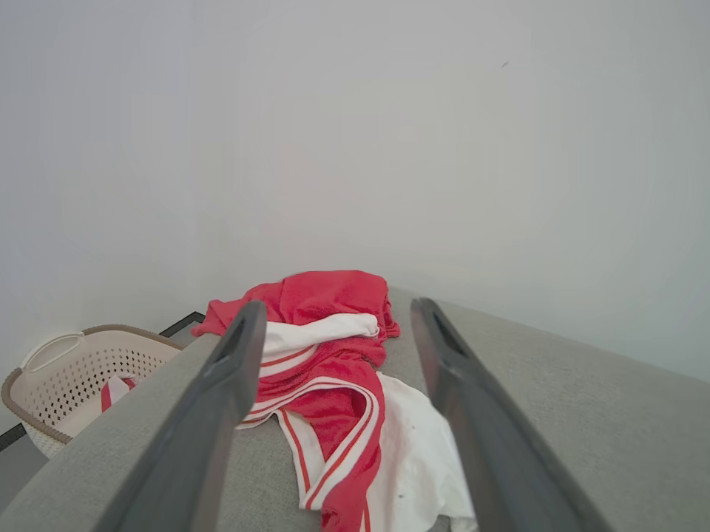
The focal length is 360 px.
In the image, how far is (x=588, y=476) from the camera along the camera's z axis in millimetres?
294

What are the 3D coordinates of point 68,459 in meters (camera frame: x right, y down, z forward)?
(-0.217, 0.148, 0.264)

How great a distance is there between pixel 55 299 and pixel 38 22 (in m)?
0.436

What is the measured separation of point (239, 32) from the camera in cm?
62.9

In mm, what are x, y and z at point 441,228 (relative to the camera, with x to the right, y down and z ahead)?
(154, -66, 658)

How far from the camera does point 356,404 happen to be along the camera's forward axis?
294mm

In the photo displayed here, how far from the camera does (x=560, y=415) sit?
1.154ft

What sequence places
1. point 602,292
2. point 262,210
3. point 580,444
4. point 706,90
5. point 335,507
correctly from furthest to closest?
1. point 262,210
2. point 602,292
3. point 706,90
4. point 580,444
5. point 335,507

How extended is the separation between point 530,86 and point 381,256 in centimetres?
36.8

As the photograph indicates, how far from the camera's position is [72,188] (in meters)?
0.583

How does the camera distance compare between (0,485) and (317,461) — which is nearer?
(317,461)

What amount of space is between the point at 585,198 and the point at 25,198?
0.860 meters

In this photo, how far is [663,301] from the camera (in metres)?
0.597

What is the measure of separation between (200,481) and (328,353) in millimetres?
267

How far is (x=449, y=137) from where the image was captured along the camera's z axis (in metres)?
0.593

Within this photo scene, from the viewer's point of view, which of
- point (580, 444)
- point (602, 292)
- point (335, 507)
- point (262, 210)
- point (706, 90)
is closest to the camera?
point (335, 507)

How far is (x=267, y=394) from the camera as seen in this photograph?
0.303 m

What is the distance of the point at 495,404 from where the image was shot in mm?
68

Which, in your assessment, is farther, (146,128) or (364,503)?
(146,128)

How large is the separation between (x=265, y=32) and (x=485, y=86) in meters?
0.384

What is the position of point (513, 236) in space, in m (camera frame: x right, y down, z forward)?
(0.268, -0.049, 0.628)

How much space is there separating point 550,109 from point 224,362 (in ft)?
1.999
